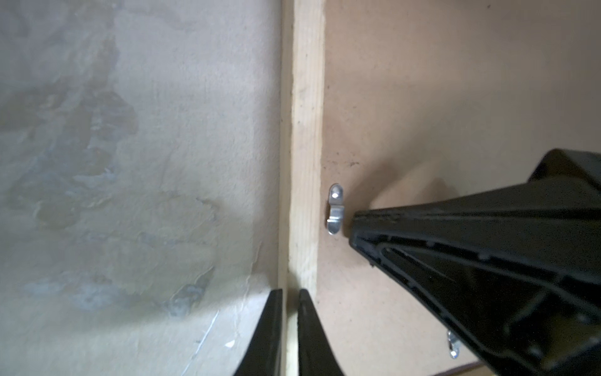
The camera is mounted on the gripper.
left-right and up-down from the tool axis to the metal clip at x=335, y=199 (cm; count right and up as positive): +2.7, +2.8
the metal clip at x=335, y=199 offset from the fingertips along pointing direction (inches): 1.5
